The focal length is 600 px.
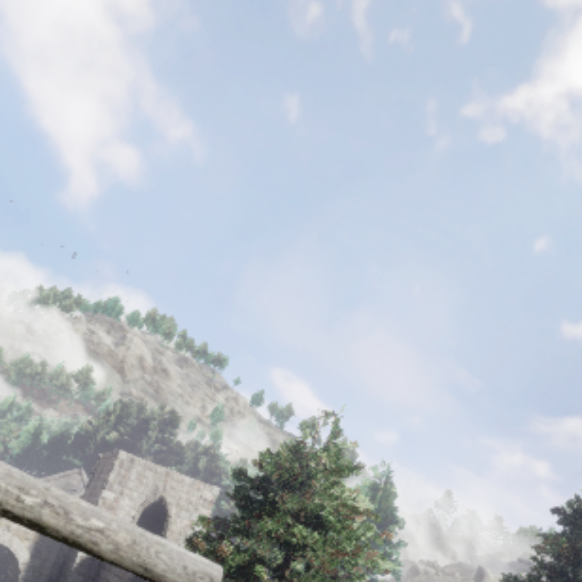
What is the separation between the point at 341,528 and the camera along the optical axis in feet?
42.9

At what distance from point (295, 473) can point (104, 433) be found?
195 feet

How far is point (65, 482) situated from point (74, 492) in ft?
37.1

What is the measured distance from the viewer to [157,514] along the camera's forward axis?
35.4m

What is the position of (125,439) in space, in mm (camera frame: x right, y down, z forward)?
(-18691, 17208, 65363)

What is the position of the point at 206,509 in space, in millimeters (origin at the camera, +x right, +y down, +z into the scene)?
(-4623, 12107, 31494)

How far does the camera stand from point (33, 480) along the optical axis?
18.4ft

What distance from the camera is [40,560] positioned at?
95.0ft

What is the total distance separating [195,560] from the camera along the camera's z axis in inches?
238

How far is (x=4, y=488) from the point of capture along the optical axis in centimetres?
541

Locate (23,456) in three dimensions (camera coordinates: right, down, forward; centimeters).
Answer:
(-3247, 2056, 6946)

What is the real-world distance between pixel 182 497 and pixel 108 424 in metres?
39.3

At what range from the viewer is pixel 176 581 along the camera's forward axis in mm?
5846

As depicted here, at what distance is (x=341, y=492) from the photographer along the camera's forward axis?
602 inches

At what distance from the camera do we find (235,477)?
15176 mm

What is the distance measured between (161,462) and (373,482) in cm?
3077
